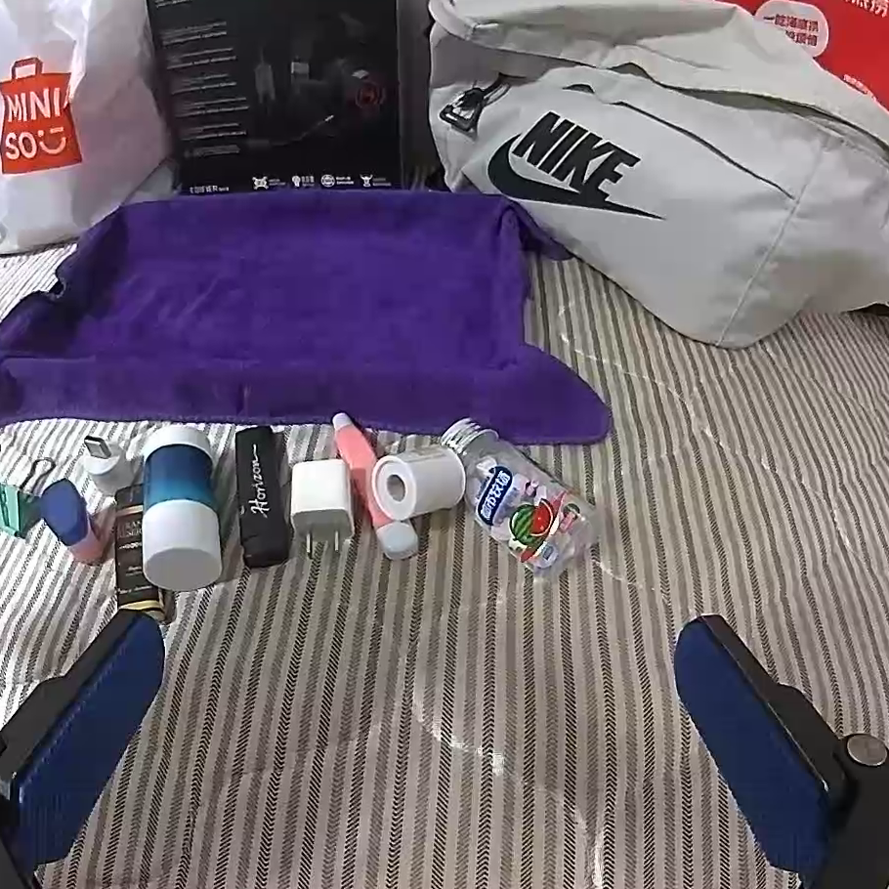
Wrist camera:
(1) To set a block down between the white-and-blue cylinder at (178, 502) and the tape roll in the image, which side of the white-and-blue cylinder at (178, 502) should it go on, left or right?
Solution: right
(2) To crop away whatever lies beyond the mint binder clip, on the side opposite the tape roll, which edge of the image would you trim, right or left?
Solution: left
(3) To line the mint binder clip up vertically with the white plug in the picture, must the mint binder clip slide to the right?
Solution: yes
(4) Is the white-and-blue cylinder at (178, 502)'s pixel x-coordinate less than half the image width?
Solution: yes
